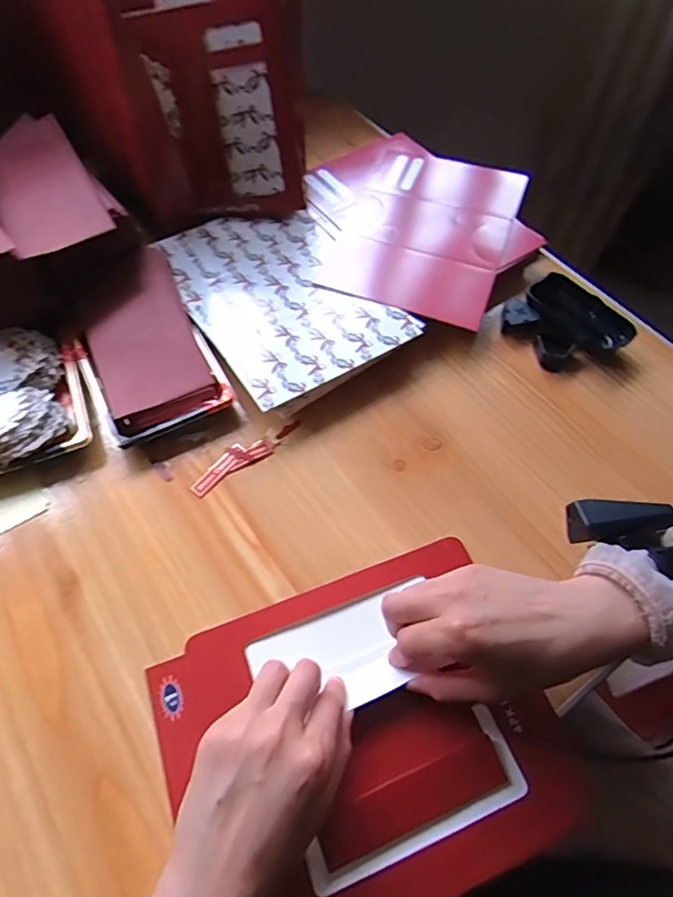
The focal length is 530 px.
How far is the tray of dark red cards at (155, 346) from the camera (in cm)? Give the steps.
Opposite edges: (104, 276), (178, 425)
True span ≈ 16.1 cm
Span in pixels = √((178 - 104)² + (425 - 276)²) = 166 px
Depth = focal length × true span / span in pixels = 530 × 16.1 / 166 = 51.4 cm
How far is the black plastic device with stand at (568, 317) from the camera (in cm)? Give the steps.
Opposite edges: (529, 287), (608, 356)
True span ≈ 10.7 cm
Span in pixels = √((608 - 529)² + (356 - 287)²) = 105 px
Depth = focal length × true span / span in pixels = 530 × 10.7 / 105 = 54.0 cm
